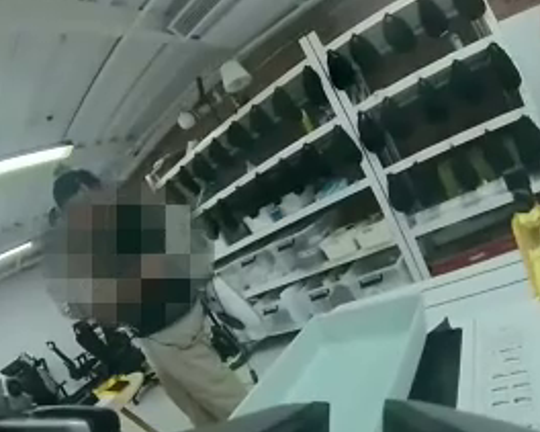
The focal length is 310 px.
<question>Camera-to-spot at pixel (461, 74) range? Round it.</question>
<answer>roughly 4 feet</answer>
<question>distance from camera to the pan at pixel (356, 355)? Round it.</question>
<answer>roughly 1 foot</answer>
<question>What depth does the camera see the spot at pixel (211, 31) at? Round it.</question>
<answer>roughly 8 feet</answer>
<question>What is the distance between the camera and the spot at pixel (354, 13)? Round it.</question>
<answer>roughly 7 feet</answer>
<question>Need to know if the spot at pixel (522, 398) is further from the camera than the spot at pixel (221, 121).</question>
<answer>nope</answer>
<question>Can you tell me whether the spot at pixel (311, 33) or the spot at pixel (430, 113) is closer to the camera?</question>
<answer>the spot at pixel (430, 113)</answer>
